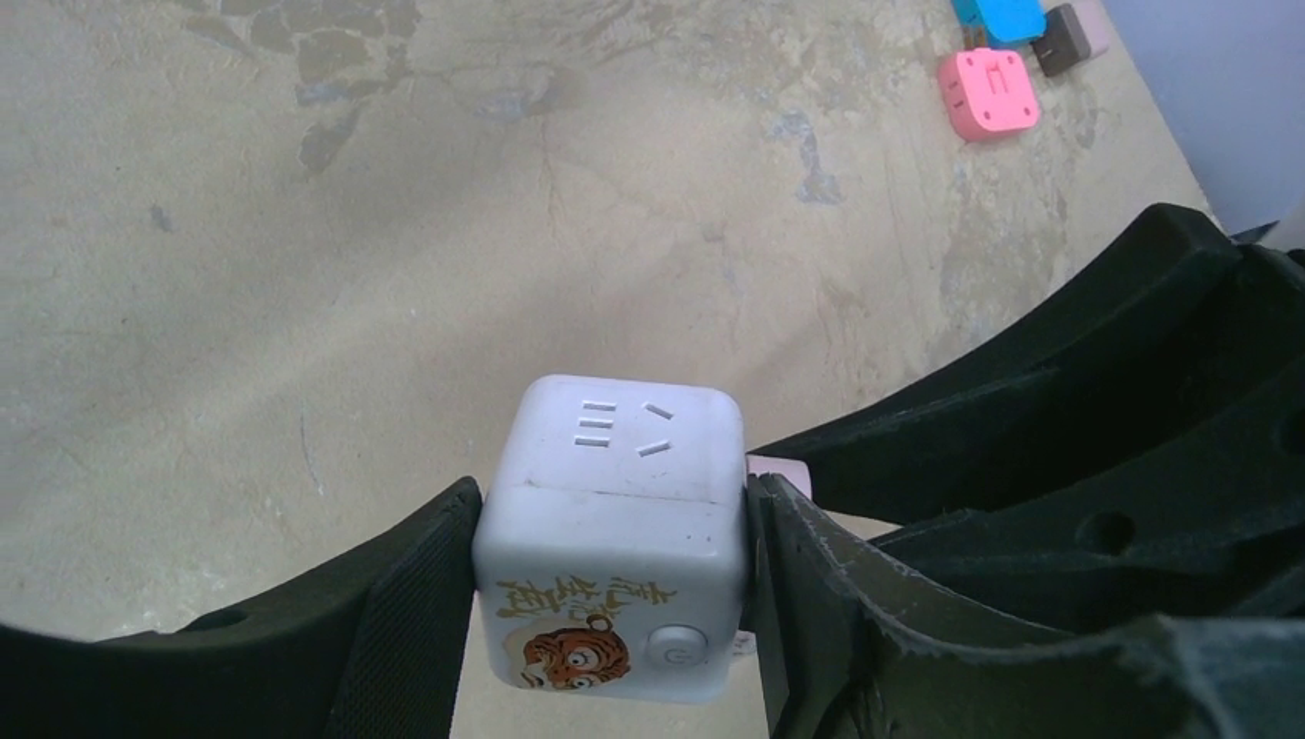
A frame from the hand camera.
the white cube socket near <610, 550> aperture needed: 2.1 inches
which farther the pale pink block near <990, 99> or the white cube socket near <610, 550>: The pale pink block
